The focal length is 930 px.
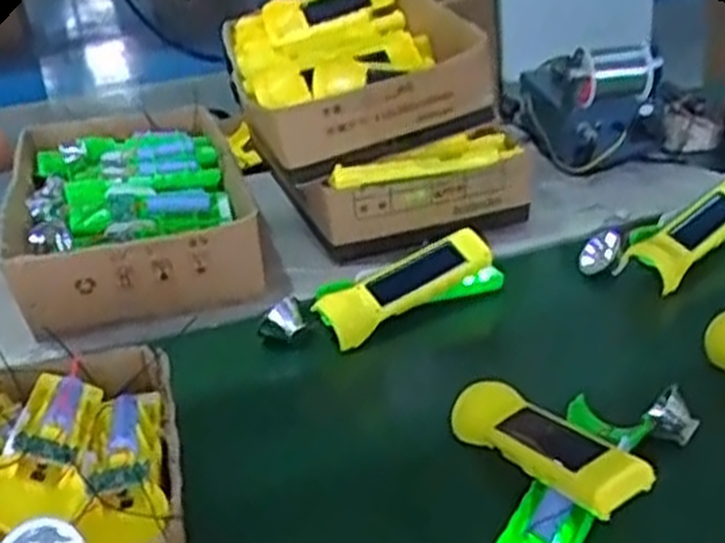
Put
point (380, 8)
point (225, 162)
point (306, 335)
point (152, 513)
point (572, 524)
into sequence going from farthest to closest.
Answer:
1. point (380, 8)
2. point (225, 162)
3. point (306, 335)
4. point (572, 524)
5. point (152, 513)

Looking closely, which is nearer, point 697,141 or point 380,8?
point 697,141

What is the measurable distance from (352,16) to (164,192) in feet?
1.022

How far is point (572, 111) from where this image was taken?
103.1 cm

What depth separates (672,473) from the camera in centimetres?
59.0

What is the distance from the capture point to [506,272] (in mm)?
844

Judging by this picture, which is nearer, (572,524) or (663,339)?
(572,524)

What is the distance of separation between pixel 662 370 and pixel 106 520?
506 mm

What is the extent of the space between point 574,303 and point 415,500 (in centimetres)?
25.0

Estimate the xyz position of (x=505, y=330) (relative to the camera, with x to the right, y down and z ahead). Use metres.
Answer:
(0.131, 0.054, 0.854)

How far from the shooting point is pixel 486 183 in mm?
884

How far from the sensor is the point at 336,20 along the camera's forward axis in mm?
1097

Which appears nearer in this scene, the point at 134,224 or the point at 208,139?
the point at 134,224

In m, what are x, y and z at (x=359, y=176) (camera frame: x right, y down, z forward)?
(-0.003, -0.086, 0.835)

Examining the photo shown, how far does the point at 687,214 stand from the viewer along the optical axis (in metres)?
0.988

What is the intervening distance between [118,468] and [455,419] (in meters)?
0.239

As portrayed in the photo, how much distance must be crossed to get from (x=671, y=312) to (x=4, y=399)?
0.544m

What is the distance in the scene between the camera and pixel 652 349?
0.812 meters

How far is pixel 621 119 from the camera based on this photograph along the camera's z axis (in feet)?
3.318

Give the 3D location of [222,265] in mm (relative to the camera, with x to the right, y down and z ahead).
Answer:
(-123, -5, 814)

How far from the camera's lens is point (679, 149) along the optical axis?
102.9 centimetres

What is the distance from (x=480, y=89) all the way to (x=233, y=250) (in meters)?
0.263

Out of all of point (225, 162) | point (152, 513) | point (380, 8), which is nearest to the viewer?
point (152, 513)
